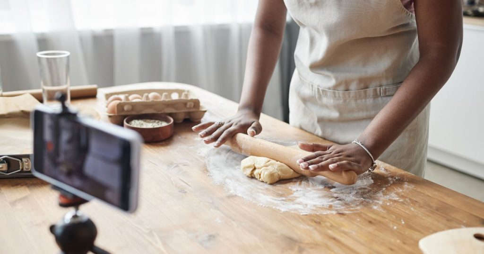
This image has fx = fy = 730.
Let's figure out how wide the drinking glass @ <54, 75> is. Answer in m.
Answer: Somewhere near 0.07 metres.
Please tell me whether the wooden rolling pin in background @ <285, 157> or the egg carton is farther from the camera.
Answer: Looks like the egg carton.
Is the egg carton or the wooden bowl the larger object?
Answer: It'd be the egg carton.
